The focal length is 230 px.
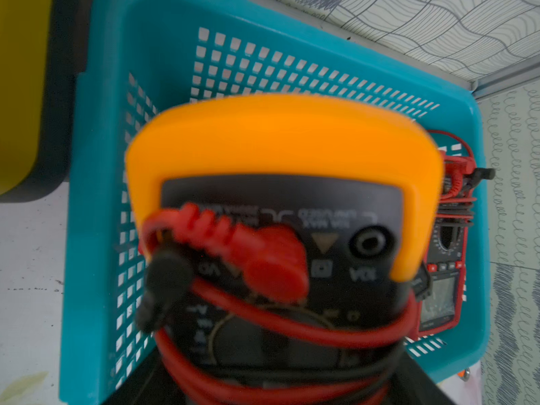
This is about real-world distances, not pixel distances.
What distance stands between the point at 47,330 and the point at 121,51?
0.199 metres

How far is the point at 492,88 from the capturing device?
0.438 metres

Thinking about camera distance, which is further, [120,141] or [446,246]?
[446,246]

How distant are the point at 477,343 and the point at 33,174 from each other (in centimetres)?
37.1

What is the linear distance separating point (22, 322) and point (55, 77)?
0.595ft

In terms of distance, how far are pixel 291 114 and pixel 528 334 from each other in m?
0.659

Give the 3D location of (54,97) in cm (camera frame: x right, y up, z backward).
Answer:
(-8.7, 4.0, -9.3)

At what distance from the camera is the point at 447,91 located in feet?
0.730

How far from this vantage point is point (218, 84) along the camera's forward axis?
190 millimetres

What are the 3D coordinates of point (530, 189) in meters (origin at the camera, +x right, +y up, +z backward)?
(0.493, 0.022, -0.419)

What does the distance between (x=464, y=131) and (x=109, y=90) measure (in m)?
0.325

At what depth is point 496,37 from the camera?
0.338 metres

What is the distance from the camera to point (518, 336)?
17.19 inches

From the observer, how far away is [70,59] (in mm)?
101

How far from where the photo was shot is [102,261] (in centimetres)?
10.7

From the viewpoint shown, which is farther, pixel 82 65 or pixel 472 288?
pixel 472 288

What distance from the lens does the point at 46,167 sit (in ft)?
0.301

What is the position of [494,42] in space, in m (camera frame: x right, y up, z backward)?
(0.356, 0.237, -0.348)

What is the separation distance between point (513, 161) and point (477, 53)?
0.224 meters

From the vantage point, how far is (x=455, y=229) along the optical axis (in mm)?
218

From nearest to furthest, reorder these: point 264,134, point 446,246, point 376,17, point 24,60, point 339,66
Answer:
point 264,134
point 24,60
point 339,66
point 446,246
point 376,17

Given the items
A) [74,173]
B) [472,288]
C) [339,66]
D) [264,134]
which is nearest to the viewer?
[264,134]

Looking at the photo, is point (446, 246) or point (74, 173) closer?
point (74, 173)
